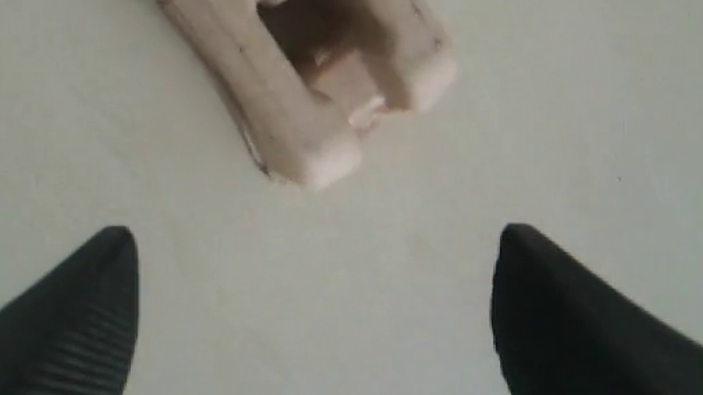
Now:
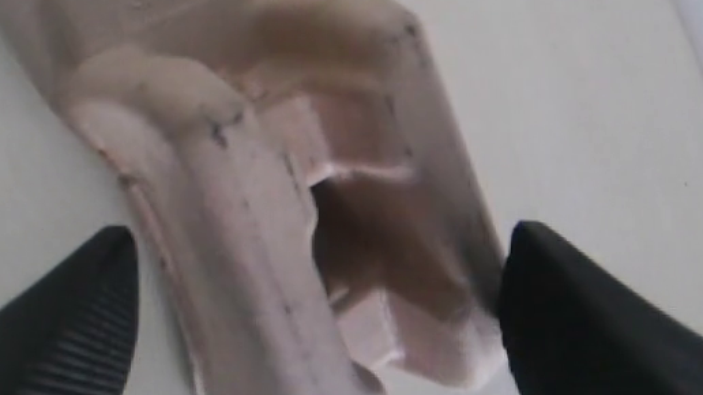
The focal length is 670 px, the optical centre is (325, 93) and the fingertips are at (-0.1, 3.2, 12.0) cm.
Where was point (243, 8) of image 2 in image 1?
out of view
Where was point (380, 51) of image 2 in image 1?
out of view
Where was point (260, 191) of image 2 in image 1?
out of view
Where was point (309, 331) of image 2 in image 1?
[262, 64]
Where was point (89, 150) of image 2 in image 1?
out of view
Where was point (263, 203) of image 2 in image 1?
out of view
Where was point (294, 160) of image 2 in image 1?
out of view
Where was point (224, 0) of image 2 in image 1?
out of view
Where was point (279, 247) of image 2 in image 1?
[226, 9]
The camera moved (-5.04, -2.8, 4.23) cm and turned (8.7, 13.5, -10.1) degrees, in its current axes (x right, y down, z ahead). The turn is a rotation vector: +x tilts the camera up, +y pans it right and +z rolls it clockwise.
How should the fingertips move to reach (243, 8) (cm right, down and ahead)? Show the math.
Same point in image 1: out of view, so can't triangulate
Depth by eye ≈ 14.0 cm
Right of the camera = (x − centre x) × depth ÷ focal length = (243 − 325) × 14.0 ÷ 670 = -1.7 cm
Down from the camera = (y − centre y) × depth ÷ focal length = (8 − 93) × 14.0 ÷ 670 = -1.8 cm
Offset = (right, down, depth) − fingertips = (-1.7, -1.8, 14.0) − (-0.1, 3.2, 12.0) = (-1.6, -5.0, 2.0) cm
Is that point where the fingertips would close? no
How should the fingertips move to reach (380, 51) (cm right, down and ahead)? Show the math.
Same point in image 1: out of view, so can't triangulate
Depth by eye ≈ 11.5 cm
Right of the camera = (x − centre x) × depth ÷ focal length = (380 − 325) × 11.5 ÷ 670 = 0.9 cm
Down from the camera = (y − centre y) × depth ÷ focal length = (51 − 93) × 11.5 ÷ 670 = -0.7 cm
Offset = (right, down, depth) − fingertips = (0.9, -0.7, 11.5) − (-0.1, 3.2, 12.0) = (1.0, -3.9, -0.5) cm
Is that point where the fingertips would close? no
